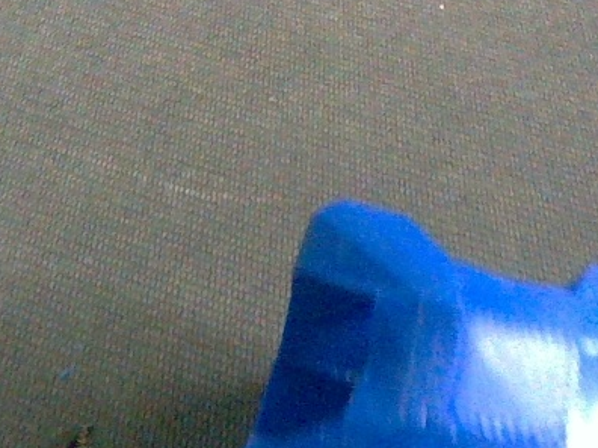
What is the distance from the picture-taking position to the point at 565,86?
193 millimetres

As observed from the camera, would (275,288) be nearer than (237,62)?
Yes

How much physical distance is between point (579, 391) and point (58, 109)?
0.165 metres

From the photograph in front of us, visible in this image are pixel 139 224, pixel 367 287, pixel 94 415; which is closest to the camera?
pixel 367 287

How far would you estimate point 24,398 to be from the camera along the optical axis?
13.9cm

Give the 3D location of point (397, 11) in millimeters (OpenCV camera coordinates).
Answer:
(33, -70, 209)

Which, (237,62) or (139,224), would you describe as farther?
(237,62)

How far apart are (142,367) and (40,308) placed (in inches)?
1.26

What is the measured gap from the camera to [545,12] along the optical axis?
21.0 centimetres

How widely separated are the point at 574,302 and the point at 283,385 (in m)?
0.038

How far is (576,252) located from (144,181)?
11.9cm

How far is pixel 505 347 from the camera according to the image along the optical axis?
0.219ft

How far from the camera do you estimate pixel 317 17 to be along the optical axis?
0.206m

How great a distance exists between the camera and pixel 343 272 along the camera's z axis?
0.243 feet

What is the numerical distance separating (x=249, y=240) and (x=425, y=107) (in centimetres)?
6.9

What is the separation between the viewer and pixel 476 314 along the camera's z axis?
0.068m

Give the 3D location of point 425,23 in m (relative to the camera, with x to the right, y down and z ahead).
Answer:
(0.041, -0.065, 0.206)

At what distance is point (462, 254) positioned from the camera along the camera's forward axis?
16.0 cm

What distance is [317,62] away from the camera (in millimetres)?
196

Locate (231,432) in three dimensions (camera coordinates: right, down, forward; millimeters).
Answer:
(-15, 48, 135)

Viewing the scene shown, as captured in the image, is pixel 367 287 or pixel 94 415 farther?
pixel 94 415

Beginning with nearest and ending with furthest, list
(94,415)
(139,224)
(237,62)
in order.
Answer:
(94,415) → (139,224) → (237,62)

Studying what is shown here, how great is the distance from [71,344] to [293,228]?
0.211 ft
